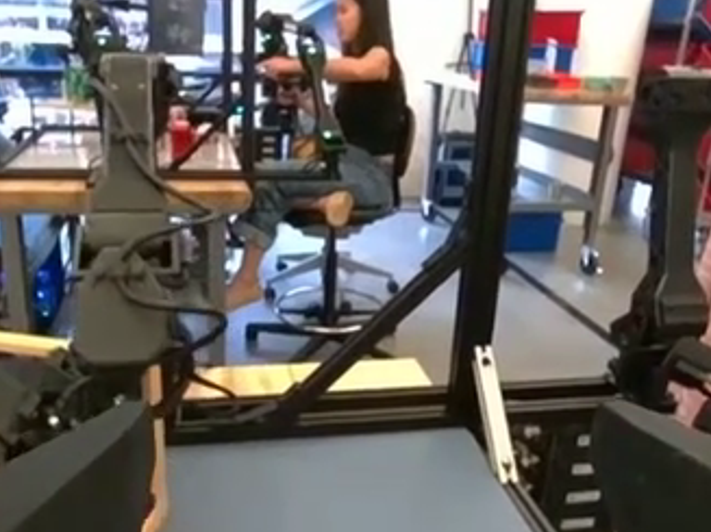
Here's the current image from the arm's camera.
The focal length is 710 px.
Along the camera's viewing axis, the spot at pixel (220, 400) is 82.5 cm out.
The picture puts the spot at pixel (9, 522) at a depth of 6.4 cm.
Of the pair the spot at pixel (29, 467) and the spot at pixel (318, 192), the one farther out is the spot at pixel (318, 192).
Measured in 3D, the distance from the spot at pixel (368, 183) to the spot at pixel (29, 467) is 245.4 cm.
Along the camera's viewing axis, the spot at pixel (533, 222) is 404.6 cm out.
From the viewpoint of this photo, the spot at pixel (368, 183) is 250.8 cm away.
Relative to the camera, the spot at pixel (53, 511) sits at a depth of 7.0 cm.
